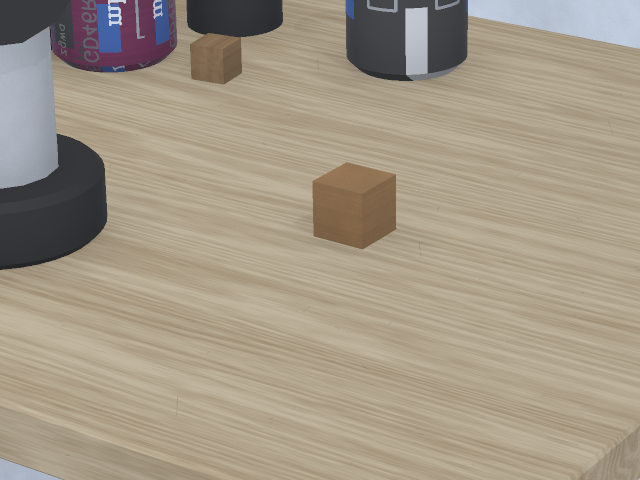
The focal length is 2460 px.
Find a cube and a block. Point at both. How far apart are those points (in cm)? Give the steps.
Cube: at (216, 58), depth ≈ 142.8 cm
Block: at (354, 205), depth ≈ 120.6 cm
Offset across the image ≈ 11.7 cm
Depth offset = 142.8 - 120.6 = 22.2 cm
Straight-line distance = √(offset across the image² + depth offset²) = √(11.7² + 22.2²) = 25.1 cm
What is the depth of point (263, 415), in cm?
105.4
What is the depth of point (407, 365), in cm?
109.6
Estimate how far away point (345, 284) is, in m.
1.176
